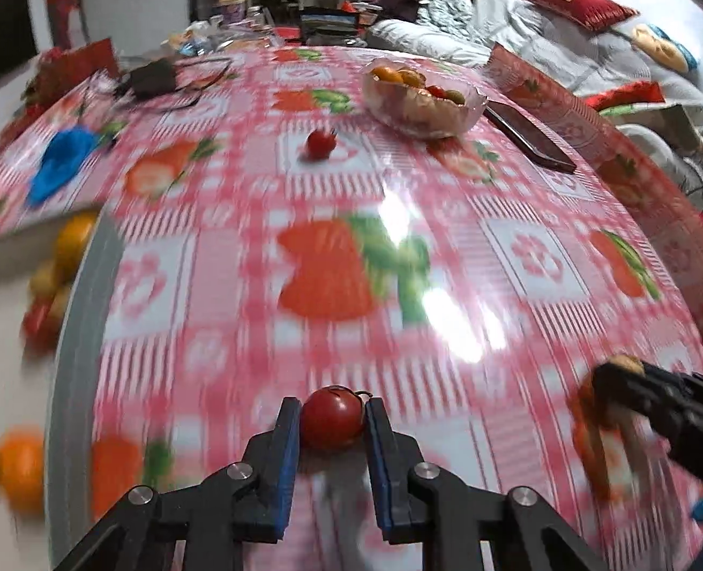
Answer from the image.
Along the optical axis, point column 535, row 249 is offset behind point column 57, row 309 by 9.5 centimetres.
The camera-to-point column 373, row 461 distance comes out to 8.0 centimetres.
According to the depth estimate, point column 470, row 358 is 14.5 centimetres from the camera.
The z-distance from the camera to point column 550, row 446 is 12.0 centimetres.
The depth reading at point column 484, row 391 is 13.6 centimetres.
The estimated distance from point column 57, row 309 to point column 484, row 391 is 20.3 centimetres.
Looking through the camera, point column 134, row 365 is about 12.2 centimetres away.
